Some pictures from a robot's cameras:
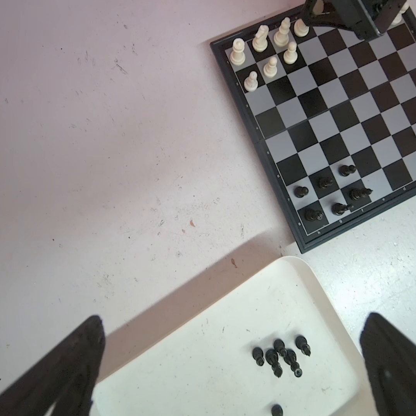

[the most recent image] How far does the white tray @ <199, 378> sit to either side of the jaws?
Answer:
1.3 inches left
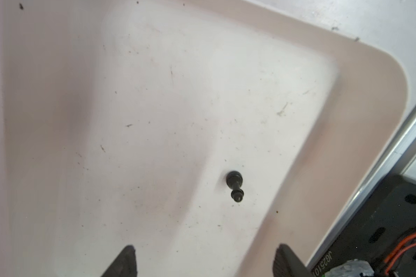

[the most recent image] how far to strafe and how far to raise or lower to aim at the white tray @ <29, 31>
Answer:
3.3 inches left; 3.0 inches up
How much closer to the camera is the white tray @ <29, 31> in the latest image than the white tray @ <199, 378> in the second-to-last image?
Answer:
6.5 inches
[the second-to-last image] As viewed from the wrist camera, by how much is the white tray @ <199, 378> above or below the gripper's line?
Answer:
8.4 inches down
